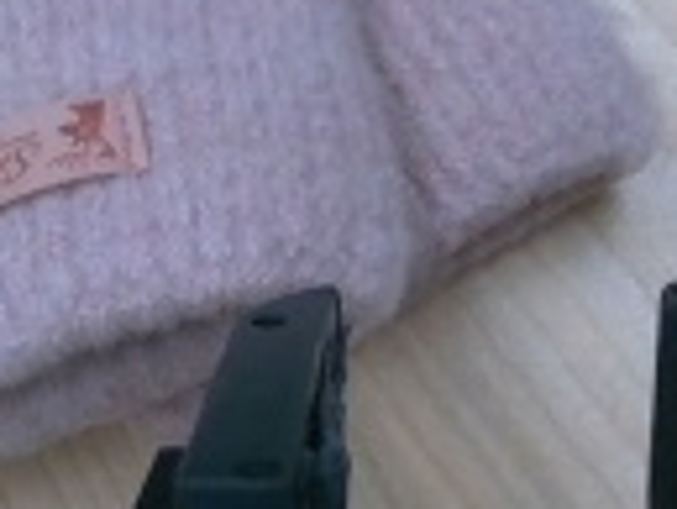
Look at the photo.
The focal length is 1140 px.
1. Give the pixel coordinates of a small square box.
I'd need a view that shows the small square box, and this one doesn't.
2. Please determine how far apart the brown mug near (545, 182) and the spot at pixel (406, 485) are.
I'd need a view that shows the brown mug, and this one doesn't.
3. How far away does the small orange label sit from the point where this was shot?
13.1 centimetres
